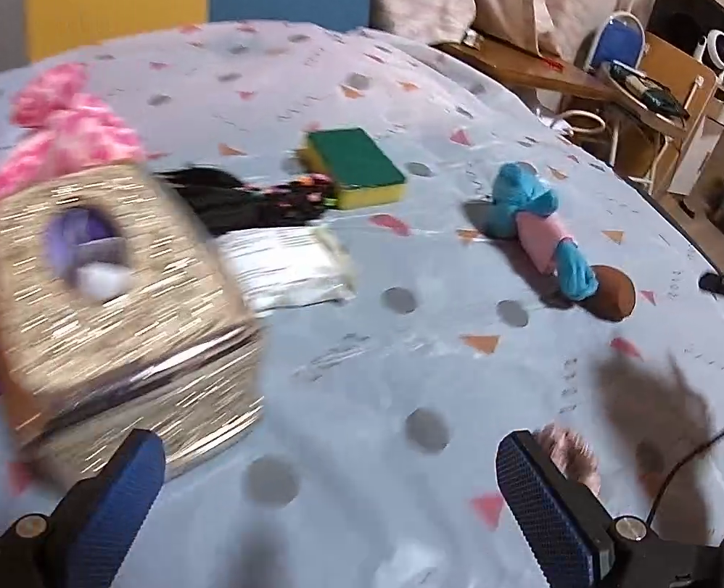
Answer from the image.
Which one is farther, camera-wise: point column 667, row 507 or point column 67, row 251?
point column 667, row 507
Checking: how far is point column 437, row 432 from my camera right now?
27.7 cm
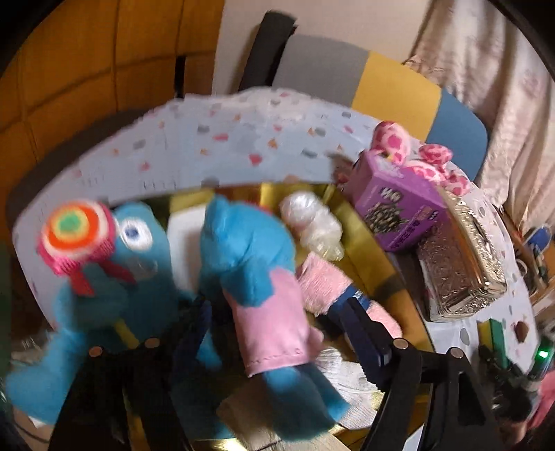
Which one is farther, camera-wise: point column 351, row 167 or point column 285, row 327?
point column 351, row 167
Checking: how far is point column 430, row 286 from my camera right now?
22.1 cm
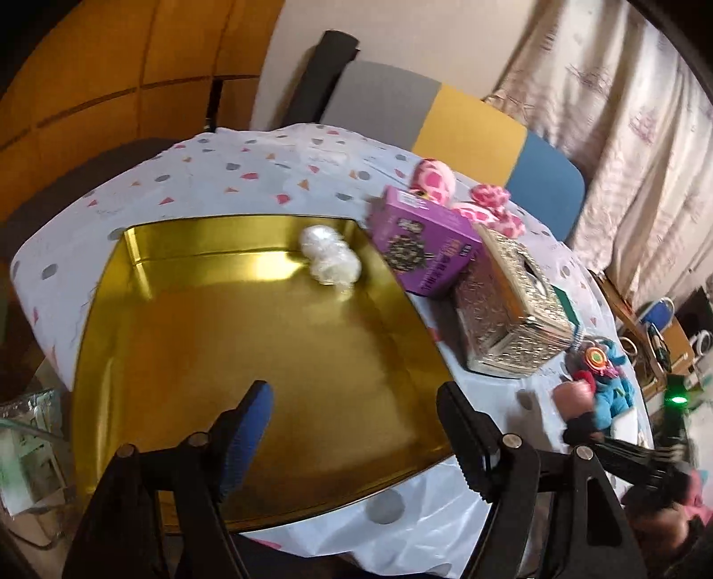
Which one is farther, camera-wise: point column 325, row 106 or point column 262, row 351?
point column 325, row 106
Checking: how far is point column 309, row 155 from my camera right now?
54.7 cm
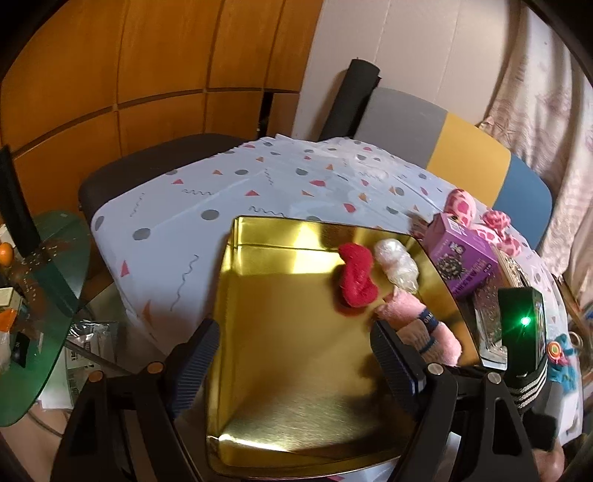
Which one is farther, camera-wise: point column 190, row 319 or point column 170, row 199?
point column 170, row 199
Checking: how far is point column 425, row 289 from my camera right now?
29.8 cm
